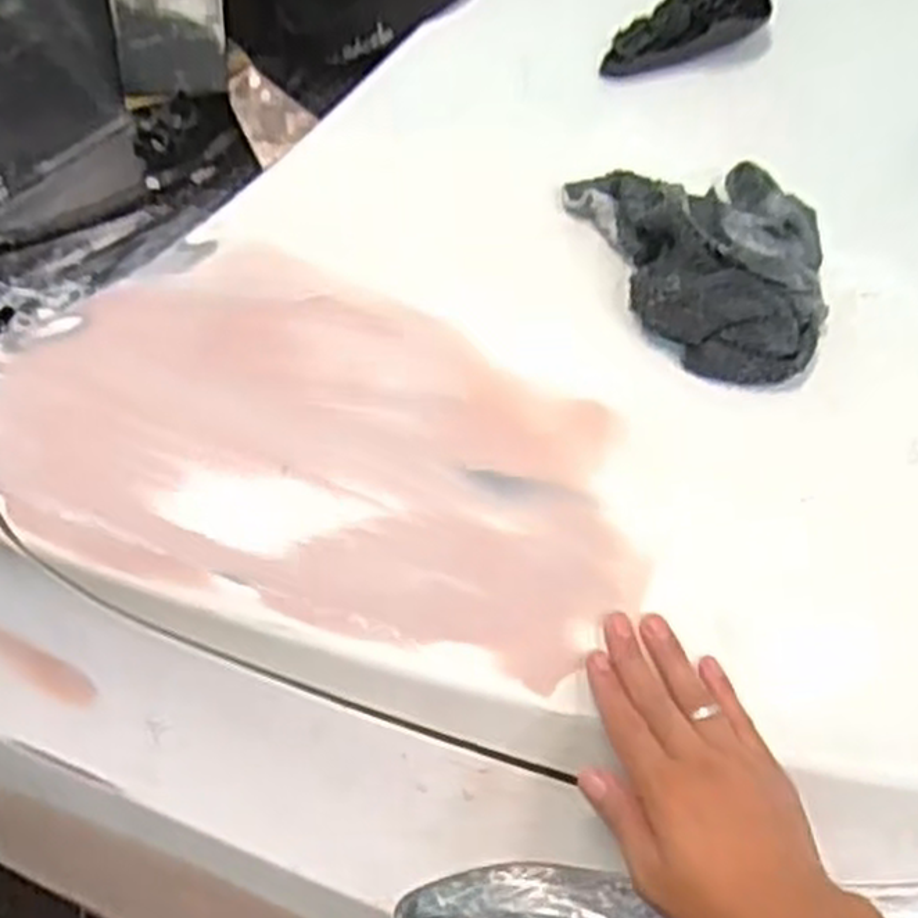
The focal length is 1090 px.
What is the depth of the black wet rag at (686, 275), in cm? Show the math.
Endpoints: (568, 213), (815, 213)
Actual span ≈ 14.6 cm
Span in pixels = 815 - 568 = 247 px
Depth = focal length × actual span / span in pixels = 1090 × 14.6 / 247 = 64.4 cm
